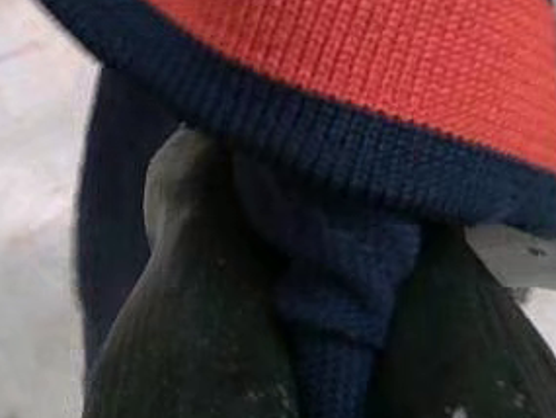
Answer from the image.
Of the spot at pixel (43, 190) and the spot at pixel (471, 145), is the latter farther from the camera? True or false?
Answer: False
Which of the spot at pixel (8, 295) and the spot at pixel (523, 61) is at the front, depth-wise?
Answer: spot at pixel (523, 61)
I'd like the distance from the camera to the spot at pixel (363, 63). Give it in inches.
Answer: 2.3
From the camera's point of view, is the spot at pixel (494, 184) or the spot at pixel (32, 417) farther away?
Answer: spot at pixel (32, 417)
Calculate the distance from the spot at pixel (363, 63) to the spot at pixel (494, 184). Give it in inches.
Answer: 0.6
